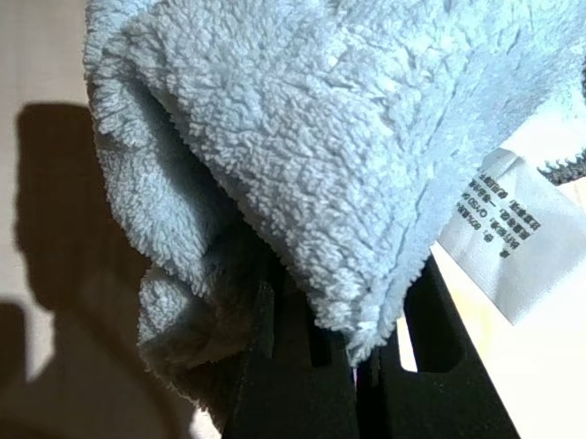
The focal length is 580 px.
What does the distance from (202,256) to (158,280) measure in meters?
0.01

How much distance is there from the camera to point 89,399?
260mm

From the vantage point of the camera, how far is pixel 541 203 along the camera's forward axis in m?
0.10

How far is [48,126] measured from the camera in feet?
0.89

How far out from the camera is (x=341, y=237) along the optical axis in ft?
0.29

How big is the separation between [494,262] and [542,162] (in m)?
0.02

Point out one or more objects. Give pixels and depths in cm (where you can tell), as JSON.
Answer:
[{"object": "white care label", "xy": [522, 233], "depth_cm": 10.8}, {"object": "cloth", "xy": [326, 89]}]

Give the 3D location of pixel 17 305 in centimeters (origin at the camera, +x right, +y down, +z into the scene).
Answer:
(-12.3, 3.9, 25.5)

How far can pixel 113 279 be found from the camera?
10.67 inches

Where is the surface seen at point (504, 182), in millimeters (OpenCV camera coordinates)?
(41, -7, 110)

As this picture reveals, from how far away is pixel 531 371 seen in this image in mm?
353

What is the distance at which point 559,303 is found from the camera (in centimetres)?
36.8

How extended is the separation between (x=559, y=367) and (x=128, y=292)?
0.27 m

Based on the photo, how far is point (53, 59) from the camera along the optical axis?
0.28 metres
